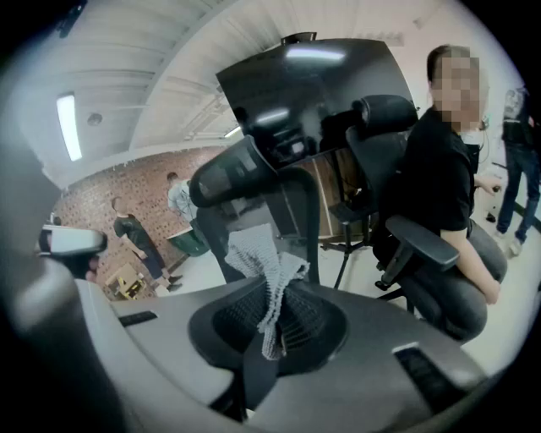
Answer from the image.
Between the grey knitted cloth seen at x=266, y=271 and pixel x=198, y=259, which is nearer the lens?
grey knitted cloth seen at x=266, y=271

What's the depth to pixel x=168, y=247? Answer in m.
2.19

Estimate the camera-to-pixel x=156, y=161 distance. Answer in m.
2.08

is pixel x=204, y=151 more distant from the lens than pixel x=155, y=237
yes

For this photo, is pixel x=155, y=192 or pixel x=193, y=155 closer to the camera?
pixel x=155, y=192

